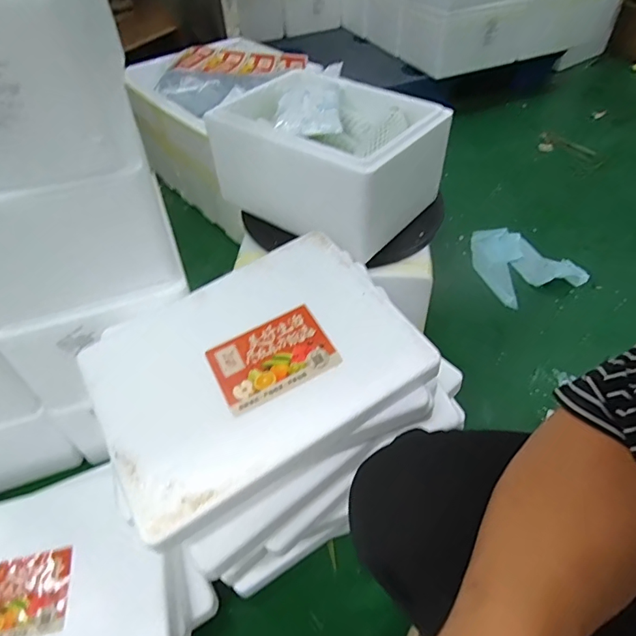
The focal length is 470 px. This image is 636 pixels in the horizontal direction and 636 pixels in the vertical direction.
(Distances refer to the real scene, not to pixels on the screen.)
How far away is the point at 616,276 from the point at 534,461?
110.0 cm

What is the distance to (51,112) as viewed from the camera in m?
0.468

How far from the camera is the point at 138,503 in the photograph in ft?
1.452

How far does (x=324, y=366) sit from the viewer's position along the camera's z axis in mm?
510

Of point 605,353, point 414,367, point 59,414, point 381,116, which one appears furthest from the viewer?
point 605,353

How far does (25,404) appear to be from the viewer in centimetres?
71.0

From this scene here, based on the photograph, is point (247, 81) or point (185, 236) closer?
point (247, 81)

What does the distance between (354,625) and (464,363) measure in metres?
0.515

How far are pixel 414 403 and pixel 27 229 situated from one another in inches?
19.09

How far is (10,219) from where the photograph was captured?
1.761ft

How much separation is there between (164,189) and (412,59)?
1.028 metres

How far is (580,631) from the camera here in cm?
24.3

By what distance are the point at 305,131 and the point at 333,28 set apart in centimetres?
154.2

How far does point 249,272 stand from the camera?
24.07 inches

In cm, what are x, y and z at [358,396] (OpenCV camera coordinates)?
(4.4, 8.4, 50.5)

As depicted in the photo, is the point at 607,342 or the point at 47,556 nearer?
the point at 47,556

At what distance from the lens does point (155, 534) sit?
1.393 feet

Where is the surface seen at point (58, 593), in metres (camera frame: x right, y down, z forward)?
(-0.323, 0.344, 0.590)

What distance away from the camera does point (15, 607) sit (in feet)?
1.884

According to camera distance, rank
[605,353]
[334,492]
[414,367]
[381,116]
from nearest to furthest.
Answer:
[414,367] < [334,492] < [381,116] < [605,353]

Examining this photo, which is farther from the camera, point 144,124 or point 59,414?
point 144,124

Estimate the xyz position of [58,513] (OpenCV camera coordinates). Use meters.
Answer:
(-0.423, 0.318, 0.771)

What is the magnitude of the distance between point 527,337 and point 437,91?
112.3cm
